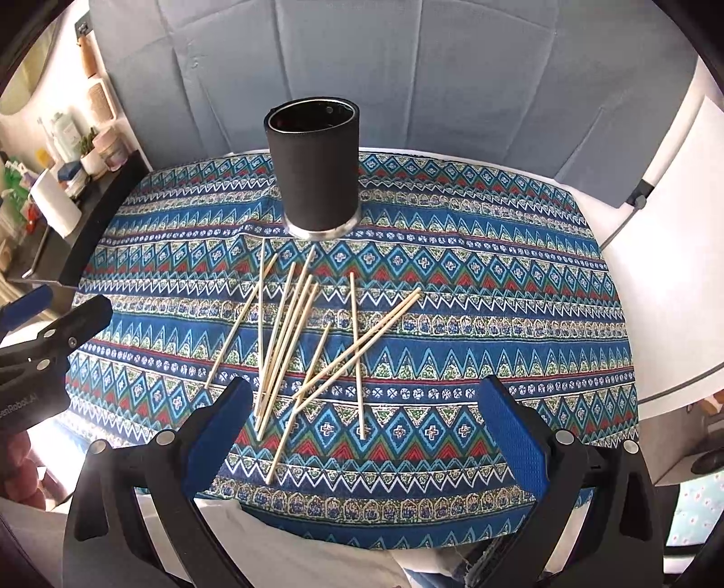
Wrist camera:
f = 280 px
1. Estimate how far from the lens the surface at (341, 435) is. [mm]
264 mm
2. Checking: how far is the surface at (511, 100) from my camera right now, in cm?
33.0 cm
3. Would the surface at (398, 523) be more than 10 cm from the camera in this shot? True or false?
true
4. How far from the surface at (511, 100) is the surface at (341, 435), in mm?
560 mm
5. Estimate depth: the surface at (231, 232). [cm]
38.5 cm
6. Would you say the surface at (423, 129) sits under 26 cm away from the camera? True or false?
false
